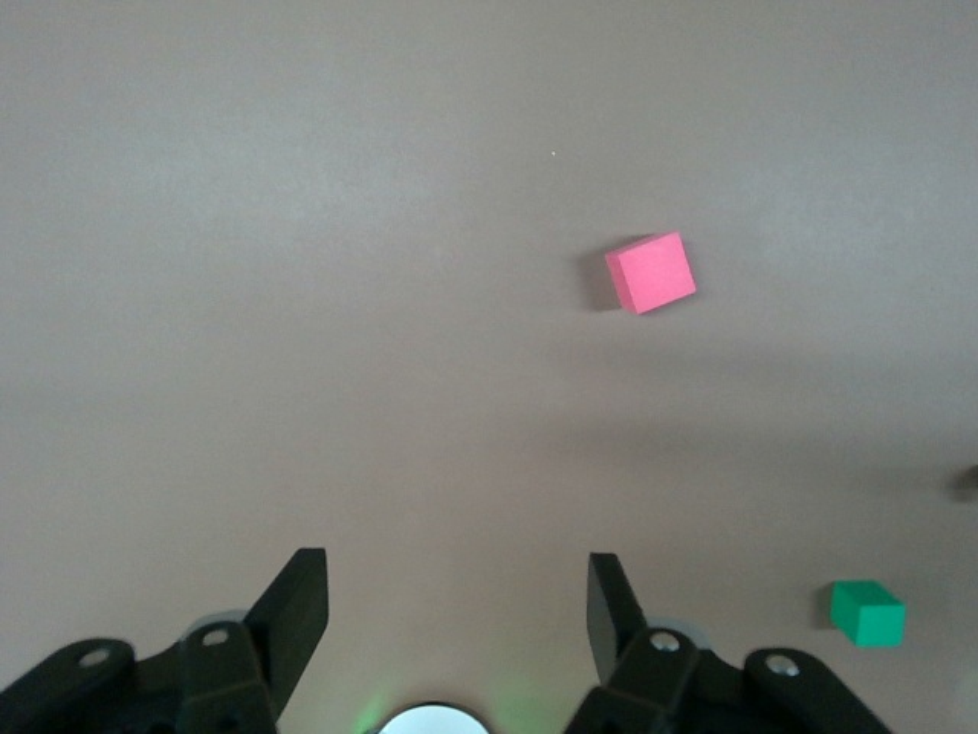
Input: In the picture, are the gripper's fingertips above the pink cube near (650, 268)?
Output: no
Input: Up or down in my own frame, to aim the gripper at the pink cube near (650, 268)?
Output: up
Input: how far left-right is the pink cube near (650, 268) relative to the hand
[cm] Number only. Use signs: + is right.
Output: 15.4
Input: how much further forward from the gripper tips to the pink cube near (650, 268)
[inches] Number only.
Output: 15.6
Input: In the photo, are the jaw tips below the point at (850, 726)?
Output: no
